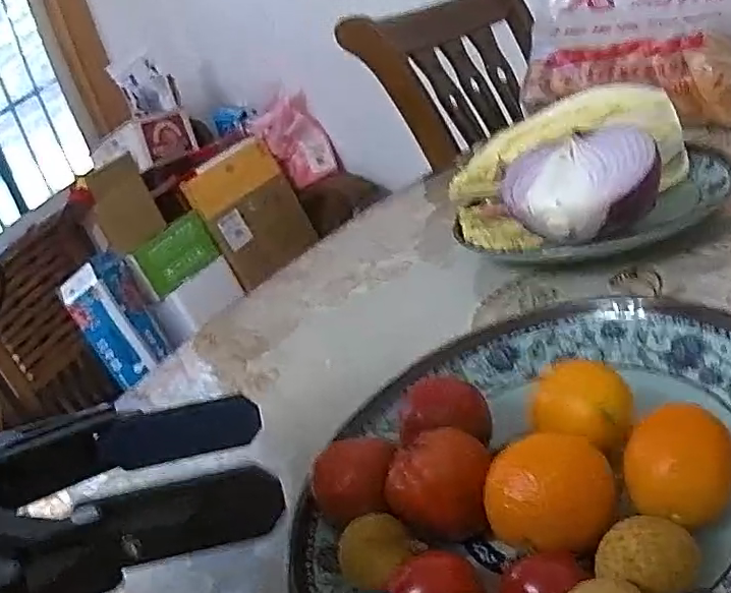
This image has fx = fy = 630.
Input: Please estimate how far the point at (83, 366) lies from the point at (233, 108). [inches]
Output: 38.0 inches
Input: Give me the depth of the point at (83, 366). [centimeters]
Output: 186.0 centimeters
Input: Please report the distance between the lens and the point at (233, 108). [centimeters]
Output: 210.5 centimeters
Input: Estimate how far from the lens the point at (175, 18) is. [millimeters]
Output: 2082 millimeters
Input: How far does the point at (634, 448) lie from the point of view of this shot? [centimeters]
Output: 14.3 centimeters
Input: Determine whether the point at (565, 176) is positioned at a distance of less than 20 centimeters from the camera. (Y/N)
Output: N
